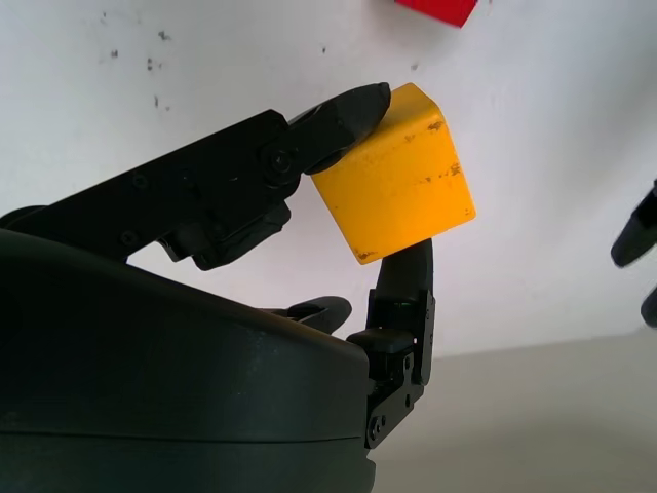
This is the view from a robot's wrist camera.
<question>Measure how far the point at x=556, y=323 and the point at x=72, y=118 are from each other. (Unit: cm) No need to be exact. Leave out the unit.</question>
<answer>70</answer>
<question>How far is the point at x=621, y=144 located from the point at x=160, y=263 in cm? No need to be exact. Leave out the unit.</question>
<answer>44</answer>
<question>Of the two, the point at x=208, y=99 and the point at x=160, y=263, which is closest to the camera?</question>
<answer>point at x=208, y=99</answer>
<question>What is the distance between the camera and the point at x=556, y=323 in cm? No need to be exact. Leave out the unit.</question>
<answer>66</answer>
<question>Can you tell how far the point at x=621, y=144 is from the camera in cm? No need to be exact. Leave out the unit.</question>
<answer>37</answer>
